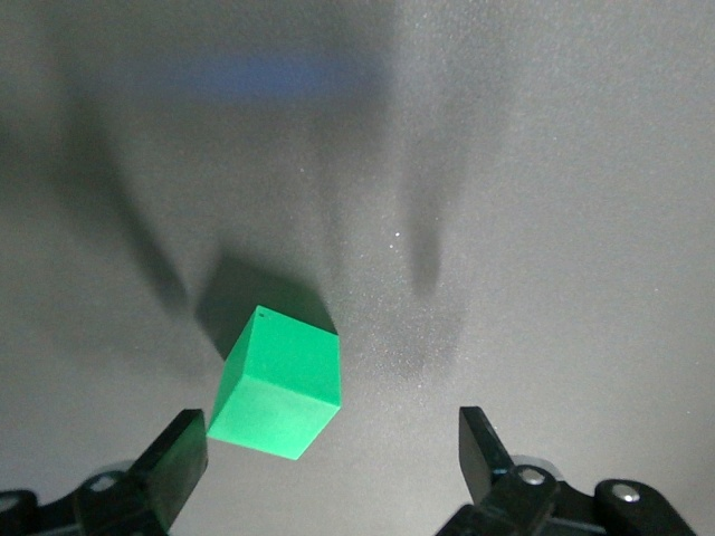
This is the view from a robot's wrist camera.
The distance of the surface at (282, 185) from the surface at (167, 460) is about 3.4 inches.
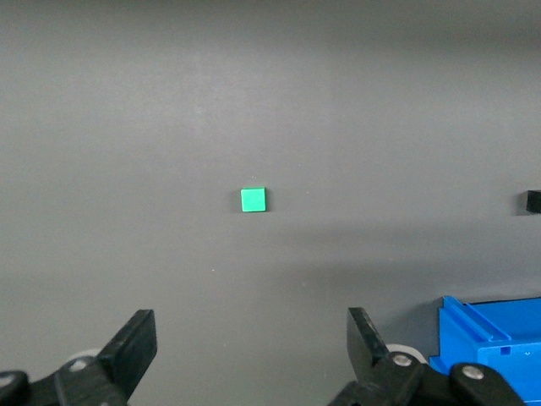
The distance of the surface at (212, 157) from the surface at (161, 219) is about 5.4 inches.
